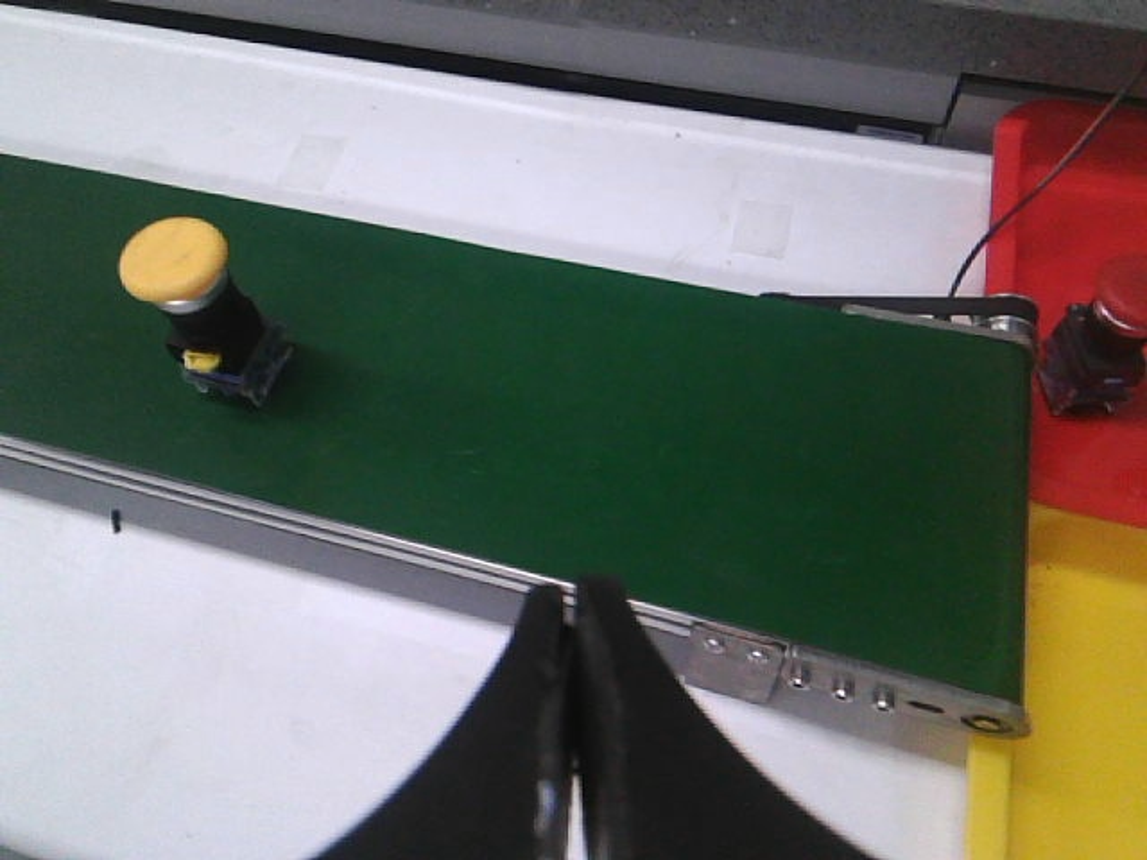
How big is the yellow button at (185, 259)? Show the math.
True size ≈ 3.7 cm
Opposite edges: (120, 259), (226, 259)
Size in the image = 226 - 120 = 106 px
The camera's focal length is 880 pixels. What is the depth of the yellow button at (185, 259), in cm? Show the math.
Depth = focal length · true size / size in the image = 880 · 3.7 / 106 = 30.7 cm
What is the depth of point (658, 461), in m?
0.347
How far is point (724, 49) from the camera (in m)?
0.520
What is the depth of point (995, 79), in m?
0.485
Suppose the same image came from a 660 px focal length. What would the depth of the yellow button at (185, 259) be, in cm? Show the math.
Depth = focal length · true size / size in the image = 660 · 3.7 / 106 = 23.0 cm
